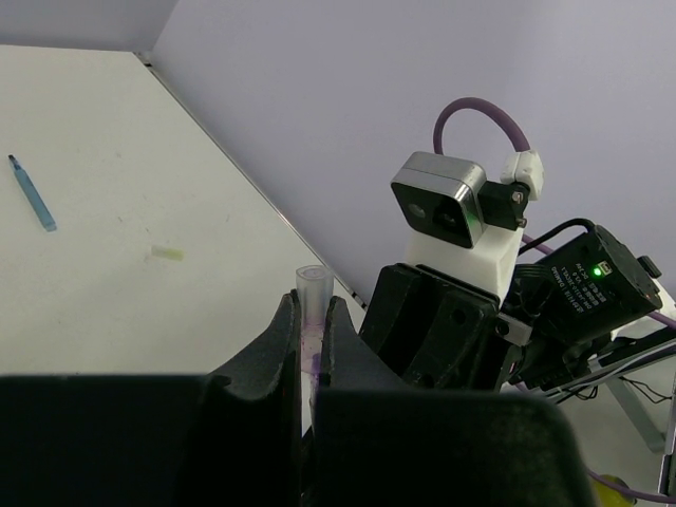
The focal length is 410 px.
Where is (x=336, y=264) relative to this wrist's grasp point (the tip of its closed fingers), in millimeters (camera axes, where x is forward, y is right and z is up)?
(712, 6, 1)

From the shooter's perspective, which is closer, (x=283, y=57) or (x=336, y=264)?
(x=283, y=57)

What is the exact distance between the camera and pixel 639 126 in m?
0.590

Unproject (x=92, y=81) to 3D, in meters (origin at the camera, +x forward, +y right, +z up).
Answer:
(0.644, -0.384, 0.275)

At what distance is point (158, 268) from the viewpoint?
20.94 inches

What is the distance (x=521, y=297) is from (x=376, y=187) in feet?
1.770

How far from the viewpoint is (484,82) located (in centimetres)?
64.1

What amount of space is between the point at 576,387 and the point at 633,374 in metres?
0.105

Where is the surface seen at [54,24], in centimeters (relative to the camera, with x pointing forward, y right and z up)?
(61.7, -42.5, 34.9)

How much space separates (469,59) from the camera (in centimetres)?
63.6

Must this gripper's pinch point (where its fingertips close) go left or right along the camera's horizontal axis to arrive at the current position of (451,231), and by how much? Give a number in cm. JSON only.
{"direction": "right", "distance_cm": 6.3}

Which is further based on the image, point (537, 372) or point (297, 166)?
point (297, 166)

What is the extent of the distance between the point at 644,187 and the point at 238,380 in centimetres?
73.8

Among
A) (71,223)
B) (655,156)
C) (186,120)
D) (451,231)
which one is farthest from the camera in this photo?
(186,120)

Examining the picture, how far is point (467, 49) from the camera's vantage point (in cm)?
63.1

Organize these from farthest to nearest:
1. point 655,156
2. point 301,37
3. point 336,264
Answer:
point 336,264 → point 301,37 → point 655,156

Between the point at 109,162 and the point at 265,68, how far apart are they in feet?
1.099

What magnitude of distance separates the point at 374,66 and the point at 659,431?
80.2 cm

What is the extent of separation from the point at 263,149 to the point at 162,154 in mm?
214

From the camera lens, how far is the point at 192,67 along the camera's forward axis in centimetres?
80.2

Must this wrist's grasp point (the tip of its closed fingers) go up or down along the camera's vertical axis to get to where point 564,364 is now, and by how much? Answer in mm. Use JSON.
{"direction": "down", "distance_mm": 59}

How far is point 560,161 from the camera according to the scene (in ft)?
2.115

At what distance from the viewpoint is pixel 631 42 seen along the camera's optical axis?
1.834 feet

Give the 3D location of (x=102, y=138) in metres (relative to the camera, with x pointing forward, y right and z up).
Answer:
(0.591, -0.337, 0.169)

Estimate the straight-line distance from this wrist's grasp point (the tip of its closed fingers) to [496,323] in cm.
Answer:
9.3

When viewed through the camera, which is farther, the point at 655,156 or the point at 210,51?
the point at 210,51

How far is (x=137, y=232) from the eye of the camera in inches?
21.33
